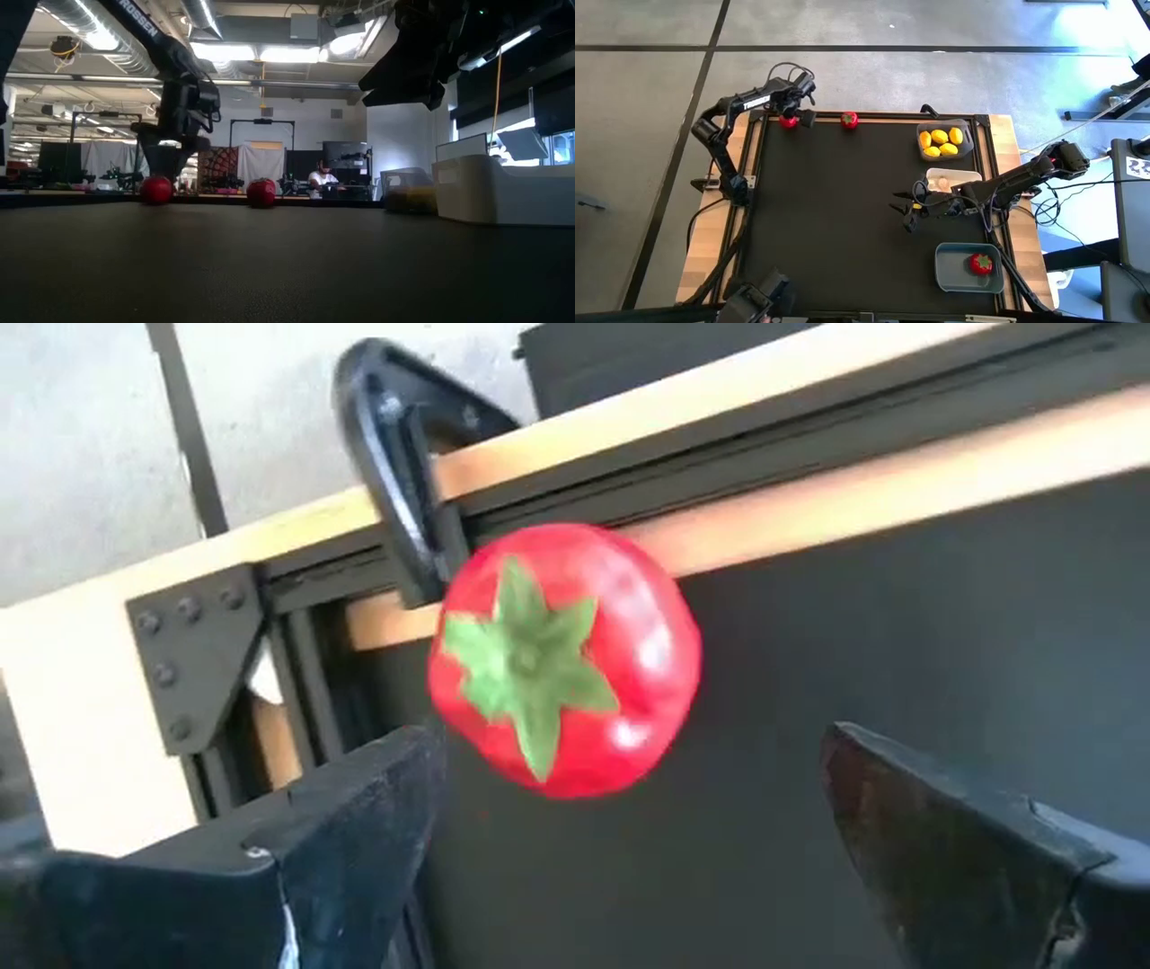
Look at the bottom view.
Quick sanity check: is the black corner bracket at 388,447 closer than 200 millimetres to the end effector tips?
yes
